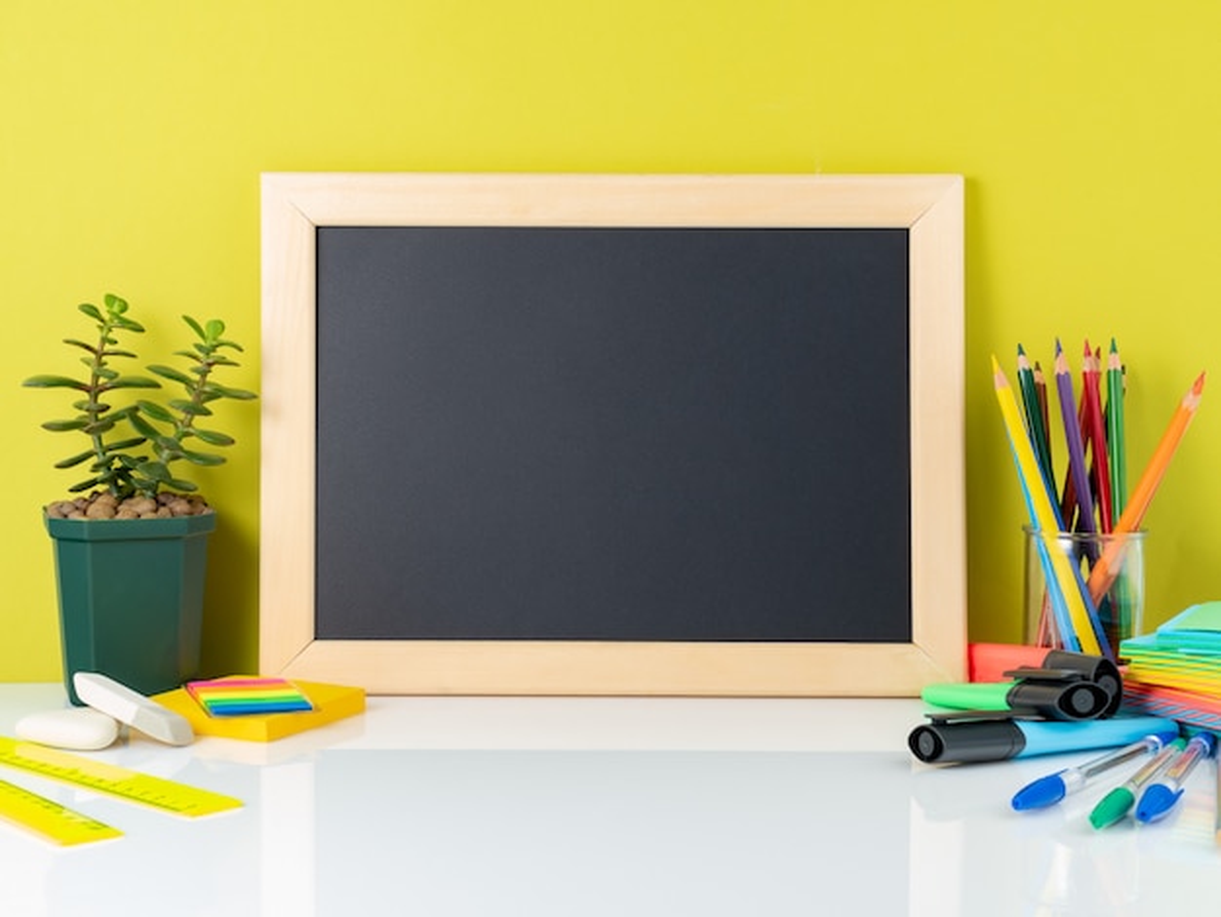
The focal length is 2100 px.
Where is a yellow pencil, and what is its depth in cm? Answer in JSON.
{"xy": [1044, 510], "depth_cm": 110.0}
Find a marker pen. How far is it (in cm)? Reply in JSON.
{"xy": [1026, 738], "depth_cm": 99.2}
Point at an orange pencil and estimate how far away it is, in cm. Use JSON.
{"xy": [1145, 490], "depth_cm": 109.9}
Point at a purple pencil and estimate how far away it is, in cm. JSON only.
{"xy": [1073, 443], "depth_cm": 110.4}
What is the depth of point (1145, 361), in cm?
118.4
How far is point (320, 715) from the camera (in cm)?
106.2
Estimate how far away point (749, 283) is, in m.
1.16
